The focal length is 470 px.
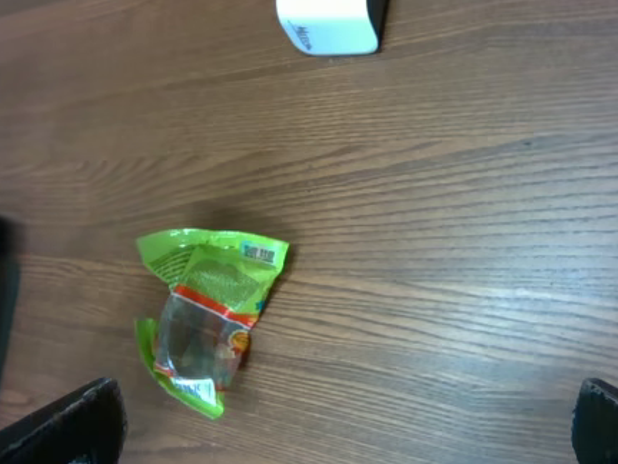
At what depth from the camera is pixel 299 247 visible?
43.0 cm

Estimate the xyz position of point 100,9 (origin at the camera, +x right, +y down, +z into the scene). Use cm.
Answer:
(-28.3, -30.5, 65.6)

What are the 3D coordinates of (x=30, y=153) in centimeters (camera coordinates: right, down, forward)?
(-37.8, -10.7, 66.2)

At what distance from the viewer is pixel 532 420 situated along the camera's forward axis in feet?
1.027

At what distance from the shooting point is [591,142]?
0.329m

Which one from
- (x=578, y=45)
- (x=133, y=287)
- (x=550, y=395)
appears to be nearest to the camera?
(x=550, y=395)

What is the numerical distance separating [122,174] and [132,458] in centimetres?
31.2

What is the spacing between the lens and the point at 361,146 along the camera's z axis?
42.0 cm

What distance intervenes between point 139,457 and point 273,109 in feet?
1.222

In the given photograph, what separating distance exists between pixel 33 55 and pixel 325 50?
503 mm

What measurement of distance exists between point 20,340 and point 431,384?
50.6cm

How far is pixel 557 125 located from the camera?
0.343 meters

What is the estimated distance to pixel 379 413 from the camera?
36.6 centimetres

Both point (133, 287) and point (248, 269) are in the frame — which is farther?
point (133, 287)

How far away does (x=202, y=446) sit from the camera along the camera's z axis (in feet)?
1.441

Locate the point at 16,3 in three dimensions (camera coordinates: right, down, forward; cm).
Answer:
(-45.7, -35.9, 76.2)

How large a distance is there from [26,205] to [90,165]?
0.124 metres

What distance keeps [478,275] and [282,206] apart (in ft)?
0.634

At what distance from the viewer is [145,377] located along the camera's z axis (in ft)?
1.599

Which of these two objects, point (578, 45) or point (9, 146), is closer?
point (578, 45)

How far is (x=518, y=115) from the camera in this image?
358mm

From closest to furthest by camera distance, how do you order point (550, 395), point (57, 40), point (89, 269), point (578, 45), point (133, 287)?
1. point (550, 395)
2. point (578, 45)
3. point (133, 287)
4. point (89, 269)
5. point (57, 40)
